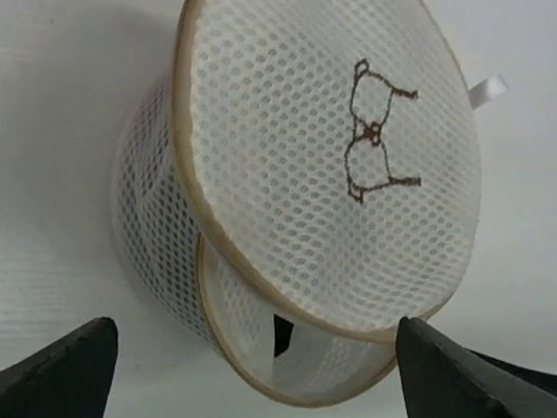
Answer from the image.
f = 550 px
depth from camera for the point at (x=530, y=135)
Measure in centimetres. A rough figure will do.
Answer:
About 54 centimeters.
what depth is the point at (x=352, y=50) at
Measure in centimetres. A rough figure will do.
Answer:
Around 21 centimeters.
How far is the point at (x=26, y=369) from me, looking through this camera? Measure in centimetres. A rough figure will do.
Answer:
10 centimeters or so.
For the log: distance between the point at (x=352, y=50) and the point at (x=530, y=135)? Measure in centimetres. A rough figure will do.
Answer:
roughly 41 centimeters
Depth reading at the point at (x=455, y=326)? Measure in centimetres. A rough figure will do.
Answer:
49 centimeters from the camera.
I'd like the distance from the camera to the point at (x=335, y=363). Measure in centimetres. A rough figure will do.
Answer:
21 centimeters, roughly.
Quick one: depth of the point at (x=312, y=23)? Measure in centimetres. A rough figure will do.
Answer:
About 19 centimeters from the camera.
